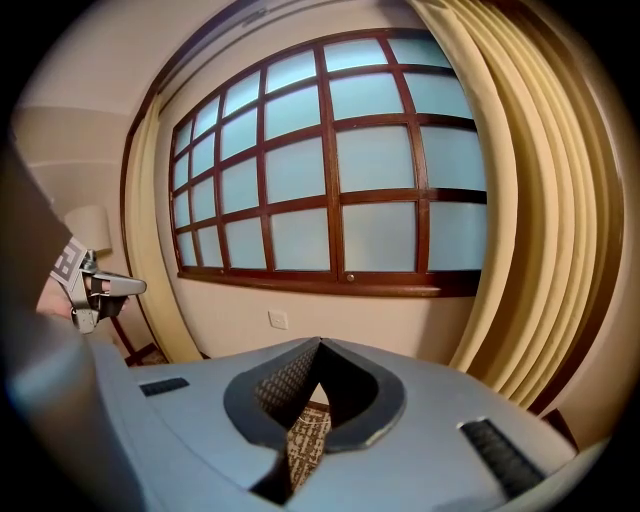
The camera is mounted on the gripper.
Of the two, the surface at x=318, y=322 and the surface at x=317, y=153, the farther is the surface at x=318, y=322.
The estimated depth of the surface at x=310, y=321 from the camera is 59.5 centimeters.
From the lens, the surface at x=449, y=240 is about 39.3 centimeters away.
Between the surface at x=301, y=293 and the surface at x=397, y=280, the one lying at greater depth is the surface at x=301, y=293.
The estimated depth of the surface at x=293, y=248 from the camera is 55.9 centimeters.
